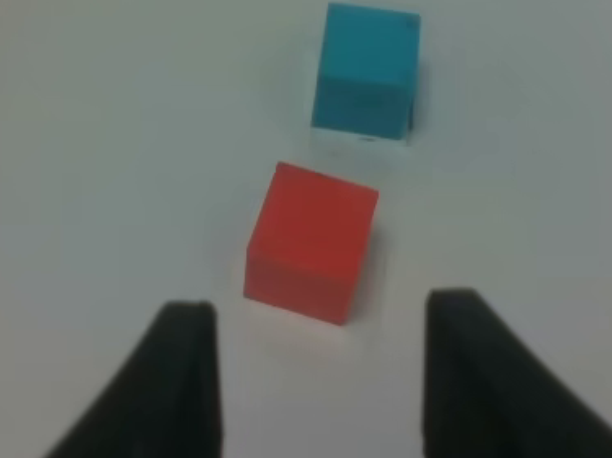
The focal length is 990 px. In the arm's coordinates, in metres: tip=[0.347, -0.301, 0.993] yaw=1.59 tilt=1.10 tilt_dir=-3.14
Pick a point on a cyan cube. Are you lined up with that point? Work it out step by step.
Cyan cube: at (369, 67)
Spot straight below the gripper: below the picture
Gap right in the picture ~ 0.050 m
Gap up in the picture ~ 0.218 m
Picture right, in the arm's axes = (cos(yaw), sin(yaw)) = (cos(1.59), sin(1.59)) = (-0.019, 1.000)
Picture up, in the arm's axes = (-sin(yaw), cos(yaw)) = (-1.000, -0.019)
Move = gap right * picture right + gap up * picture up = 0.050 * (-0.019, 1.000) + 0.218 * (-1.000, -0.019) = (-0.219, 0.046) m
New position = tip + move = (0.347, -0.301) + (-0.219, 0.046) = (0.128, -0.255) m
Distance to move = sqrt((-0.219)**2 + 0.046**2) = 0.224 m
Lined up (within 0.02 m)? 0.224 >= 0.02, so no
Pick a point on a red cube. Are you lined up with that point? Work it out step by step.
Red cube: at (312, 238)
Spot straight below the gripper: below the picture
Gap right in the picture ~ 0.024 m
Gap up in the picture ~ 0.140 m
Picture right, in the arm's axes = (cos(yaw), sin(yaw)) = (cos(1.59), sin(1.59)) = (-0.019, 1.000)
Picture up, in the arm's axes = (-sin(yaw), cos(yaw)) = (-1.000, -0.019)
Move = gap right * picture right + gap up * picture up = 0.024 * (-0.019, 1.000) + 0.140 * (-1.000, -0.019) = (-0.140, 0.021) m
New position = tip + move = (0.347, -0.301) + (-0.140, 0.021) = (0.207, -0.280) m
Distance to move = sqrt((-0.140)**2 + 0.021**2) = 0.142 m
Lined up (within 0.02 m)? 0.142 >= 0.02, so no
